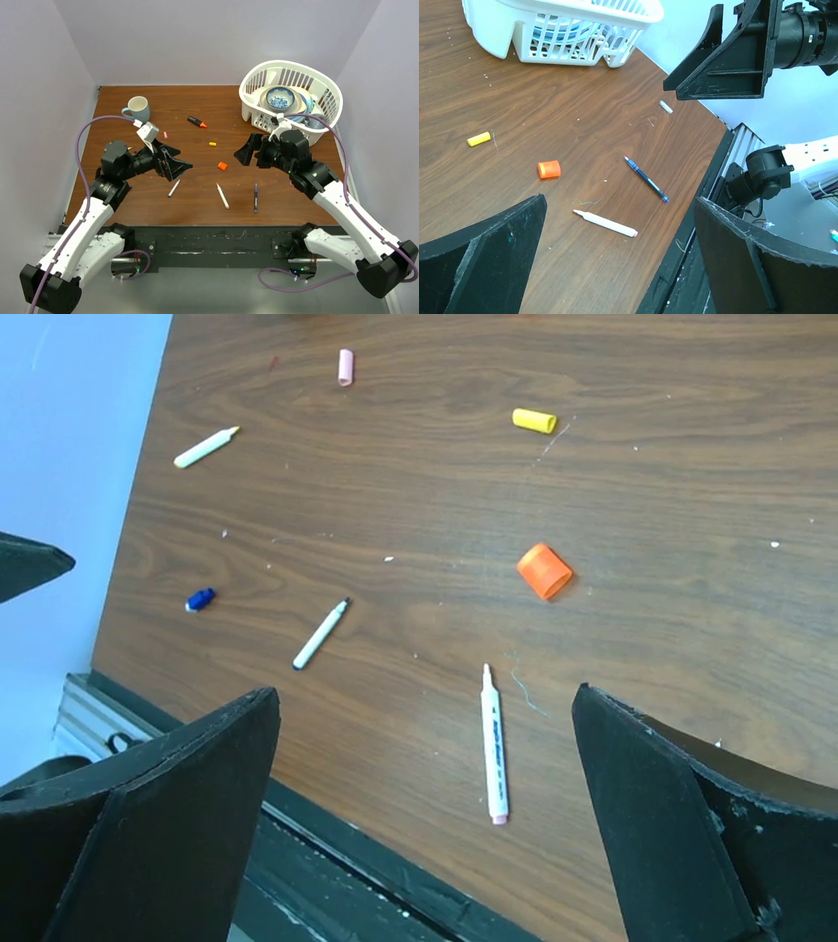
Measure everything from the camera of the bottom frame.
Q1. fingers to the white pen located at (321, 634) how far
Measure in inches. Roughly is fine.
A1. 13 inches

